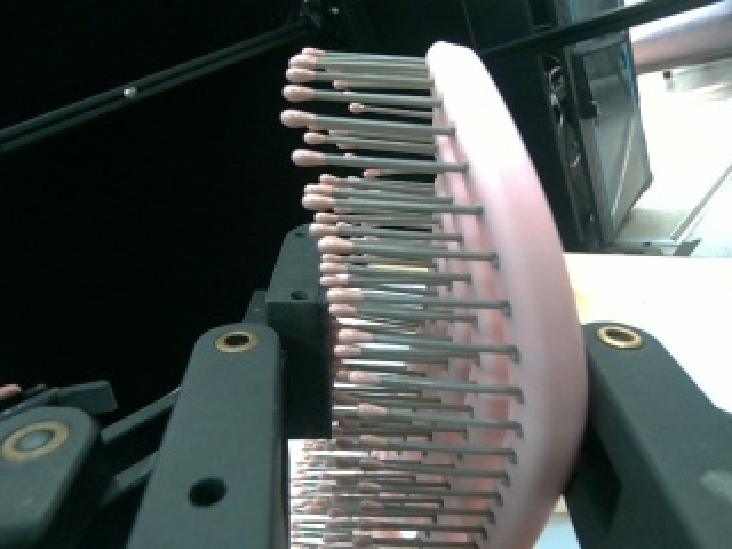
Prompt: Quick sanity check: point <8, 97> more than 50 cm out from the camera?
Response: Yes.

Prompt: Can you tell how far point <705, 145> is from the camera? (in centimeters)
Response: ~226.0 cm.

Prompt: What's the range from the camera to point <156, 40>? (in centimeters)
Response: ~109.5 cm.

